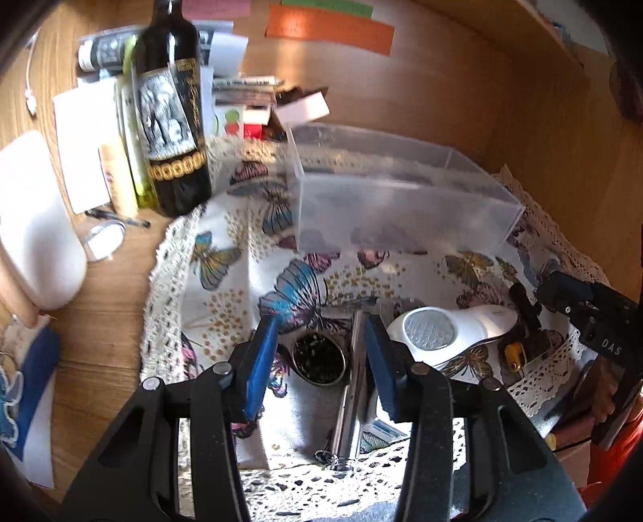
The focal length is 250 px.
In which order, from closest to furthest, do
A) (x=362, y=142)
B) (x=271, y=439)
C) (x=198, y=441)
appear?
(x=198, y=441), (x=271, y=439), (x=362, y=142)

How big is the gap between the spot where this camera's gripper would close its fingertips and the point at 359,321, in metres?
0.036

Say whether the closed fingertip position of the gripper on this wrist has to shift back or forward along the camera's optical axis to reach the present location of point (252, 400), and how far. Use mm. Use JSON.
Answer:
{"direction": "back", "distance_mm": 64}

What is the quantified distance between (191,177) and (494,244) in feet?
1.151

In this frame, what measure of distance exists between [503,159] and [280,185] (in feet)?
1.647

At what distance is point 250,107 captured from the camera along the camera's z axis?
0.803 feet

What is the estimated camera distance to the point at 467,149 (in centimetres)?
45.8

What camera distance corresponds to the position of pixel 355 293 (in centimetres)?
18.4

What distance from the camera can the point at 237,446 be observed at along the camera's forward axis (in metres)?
0.094

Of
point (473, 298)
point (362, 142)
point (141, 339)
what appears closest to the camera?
point (141, 339)

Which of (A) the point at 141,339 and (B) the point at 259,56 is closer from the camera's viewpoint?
(A) the point at 141,339

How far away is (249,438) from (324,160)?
32.5 centimetres

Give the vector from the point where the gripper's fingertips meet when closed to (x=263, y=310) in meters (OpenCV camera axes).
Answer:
(-0.039, -0.001, 0.029)

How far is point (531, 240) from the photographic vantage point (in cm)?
30.5

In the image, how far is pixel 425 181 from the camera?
1.213 feet

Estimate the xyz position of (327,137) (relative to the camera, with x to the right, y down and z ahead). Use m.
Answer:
(0.007, -0.158, 0.292)

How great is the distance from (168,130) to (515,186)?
594mm

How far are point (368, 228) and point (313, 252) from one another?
50mm

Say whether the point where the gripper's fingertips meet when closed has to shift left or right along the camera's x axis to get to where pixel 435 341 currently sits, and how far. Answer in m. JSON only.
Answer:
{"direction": "right", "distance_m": 0.065}

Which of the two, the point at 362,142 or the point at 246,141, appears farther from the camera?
the point at 362,142

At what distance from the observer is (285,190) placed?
0.273m

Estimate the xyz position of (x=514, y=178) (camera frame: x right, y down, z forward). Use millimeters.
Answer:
(410, -173, 385)

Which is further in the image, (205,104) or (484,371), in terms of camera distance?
(205,104)

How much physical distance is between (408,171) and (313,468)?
1.363 feet

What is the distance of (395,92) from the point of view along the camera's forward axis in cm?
35.3

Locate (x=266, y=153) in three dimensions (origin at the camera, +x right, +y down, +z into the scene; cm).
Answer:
(-7.0, -13.5, 28.7)

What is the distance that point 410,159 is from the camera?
0.332m
